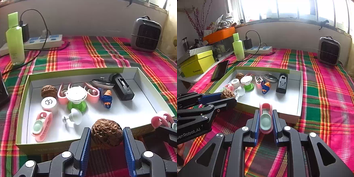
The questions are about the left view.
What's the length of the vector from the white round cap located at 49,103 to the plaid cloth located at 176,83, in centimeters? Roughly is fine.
35 centimeters.
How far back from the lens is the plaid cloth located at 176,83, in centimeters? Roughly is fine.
33 centimeters.
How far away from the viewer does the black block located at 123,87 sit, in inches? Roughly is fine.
9 inches.
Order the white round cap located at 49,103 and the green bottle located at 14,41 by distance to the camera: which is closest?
The white round cap.
